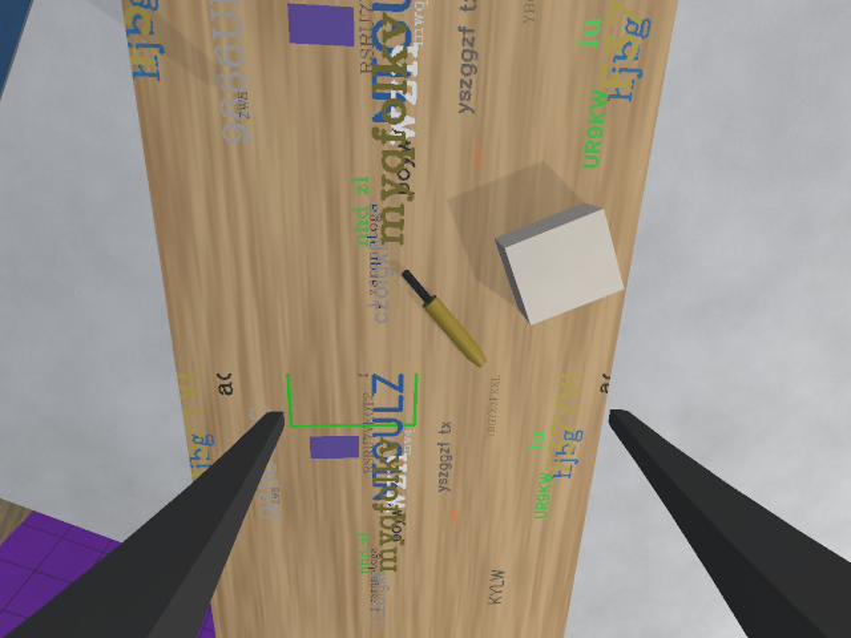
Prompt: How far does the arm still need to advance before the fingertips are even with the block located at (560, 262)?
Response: 8.2 cm more.

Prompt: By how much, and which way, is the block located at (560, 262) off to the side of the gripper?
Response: 5.2 cm right.

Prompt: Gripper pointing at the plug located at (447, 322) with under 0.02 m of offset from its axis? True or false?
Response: True.

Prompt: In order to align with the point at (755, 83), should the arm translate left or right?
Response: I'd say right.

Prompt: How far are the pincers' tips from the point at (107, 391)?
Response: approx 18.5 cm

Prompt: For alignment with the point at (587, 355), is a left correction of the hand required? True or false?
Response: False.

